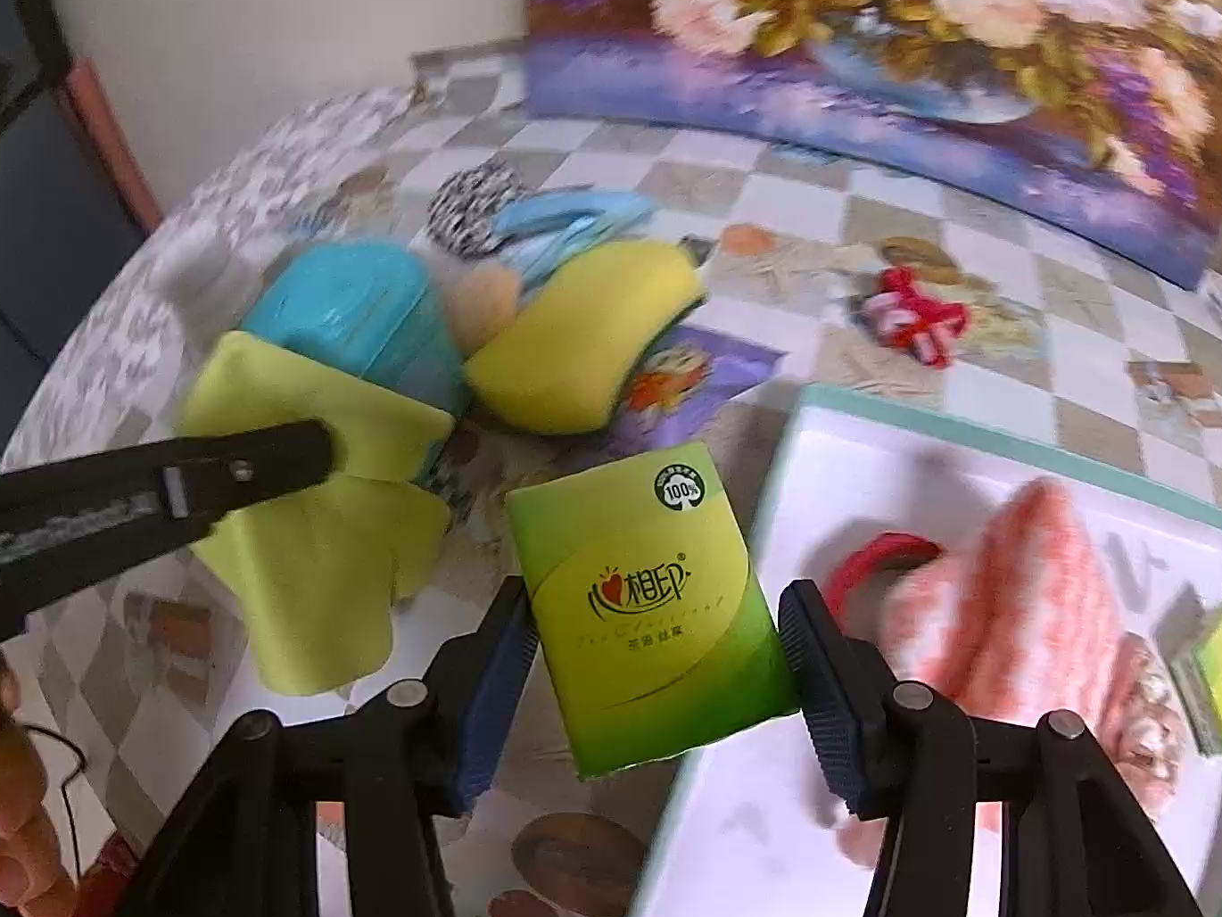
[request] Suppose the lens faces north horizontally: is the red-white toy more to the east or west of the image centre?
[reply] East
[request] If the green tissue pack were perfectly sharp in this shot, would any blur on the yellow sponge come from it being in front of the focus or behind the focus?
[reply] Behind the focus
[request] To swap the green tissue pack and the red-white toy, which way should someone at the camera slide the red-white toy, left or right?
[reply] Left
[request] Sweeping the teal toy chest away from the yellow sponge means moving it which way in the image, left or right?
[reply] Left
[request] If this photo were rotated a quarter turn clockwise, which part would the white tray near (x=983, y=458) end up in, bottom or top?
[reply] Bottom
